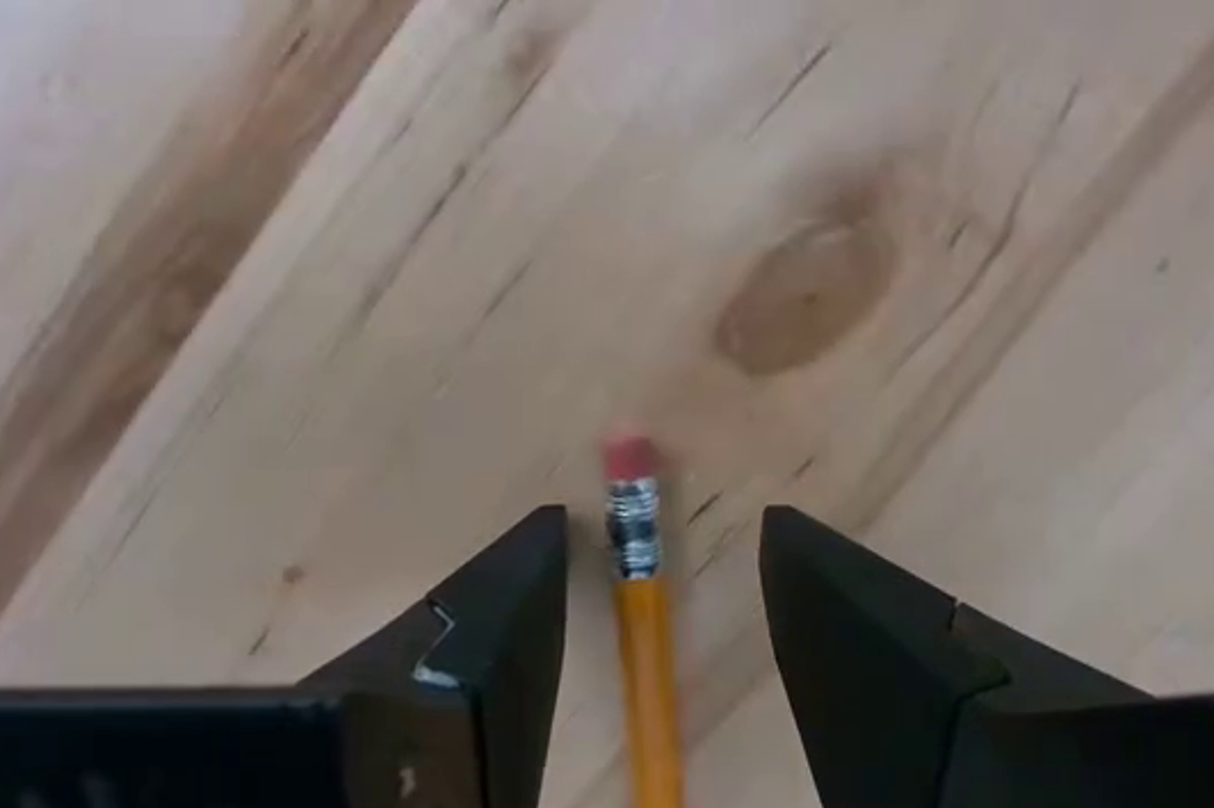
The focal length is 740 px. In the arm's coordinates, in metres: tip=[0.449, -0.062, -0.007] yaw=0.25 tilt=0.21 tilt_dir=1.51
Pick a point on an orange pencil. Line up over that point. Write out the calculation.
Orange pencil: at (642, 612)
Going straight down, the gripper lands at: (674, 540)
Gap right in the image ~ -0.005 m
Gap up in the image ~ -0.009 m
Image right, in the arm's axes = (cos(yaw), sin(yaw)) = (cos(0.25), sin(0.25)) = (0.969, 0.247)
Image up, in the arm's axes = (-sin(yaw), cos(yaw)) = (-0.247, 0.969)
Move = gap right * image right + gap up * image up = -0.005 * (0.969, 0.247) + (-0.009) * (-0.247, 0.969) = (-0.003, -0.010) m
New position = tip + move = (0.449, -0.062) + (-0.003, -0.010) = (0.446, -0.072) m
Length of the move = sqrt((-0.003)**2 + (-0.010)**2) = 0.010 m
Lined up already (within 0.02 m)? 0.010 < 0.02, so yes
